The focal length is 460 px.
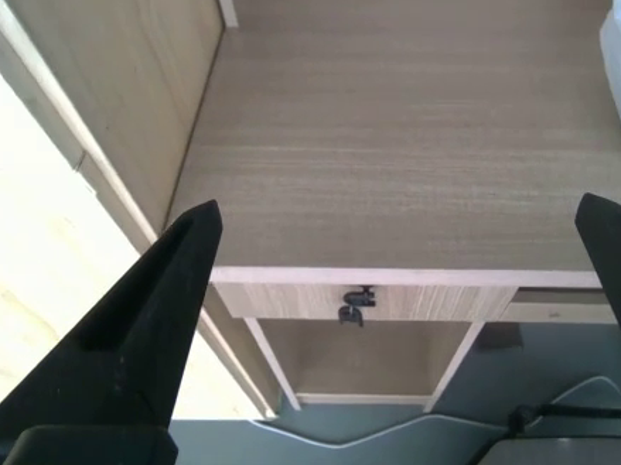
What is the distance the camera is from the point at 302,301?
0.447 metres

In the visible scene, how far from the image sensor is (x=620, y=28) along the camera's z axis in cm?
39.3

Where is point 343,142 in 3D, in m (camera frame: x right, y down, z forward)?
(0.032, -0.086, 0.442)

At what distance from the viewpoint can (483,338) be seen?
1.025m

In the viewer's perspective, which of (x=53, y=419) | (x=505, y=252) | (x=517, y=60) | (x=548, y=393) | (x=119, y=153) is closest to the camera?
(x=53, y=419)

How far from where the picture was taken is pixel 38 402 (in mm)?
76

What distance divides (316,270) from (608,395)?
2.952ft

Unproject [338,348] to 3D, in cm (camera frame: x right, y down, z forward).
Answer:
(5.9, 23.3, 93.0)

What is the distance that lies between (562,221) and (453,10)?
1.036 ft

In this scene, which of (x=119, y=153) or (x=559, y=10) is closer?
(x=119, y=153)

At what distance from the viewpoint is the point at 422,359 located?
0.908 m

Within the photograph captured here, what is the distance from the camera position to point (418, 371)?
900mm

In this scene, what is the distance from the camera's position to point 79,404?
0.077 metres

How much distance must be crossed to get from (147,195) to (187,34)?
174 mm

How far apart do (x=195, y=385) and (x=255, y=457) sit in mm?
297

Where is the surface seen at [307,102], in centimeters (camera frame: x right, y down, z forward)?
(-0.2, -13.2, 47.6)

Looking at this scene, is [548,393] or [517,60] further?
[548,393]

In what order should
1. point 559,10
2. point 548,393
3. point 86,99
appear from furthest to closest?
point 548,393 → point 559,10 → point 86,99

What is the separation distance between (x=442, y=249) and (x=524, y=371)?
2.496 feet

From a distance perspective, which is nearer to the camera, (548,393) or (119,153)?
(119,153)

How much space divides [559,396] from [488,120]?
2.495 ft

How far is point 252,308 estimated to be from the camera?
1.567 ft

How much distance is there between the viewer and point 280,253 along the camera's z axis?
381mm
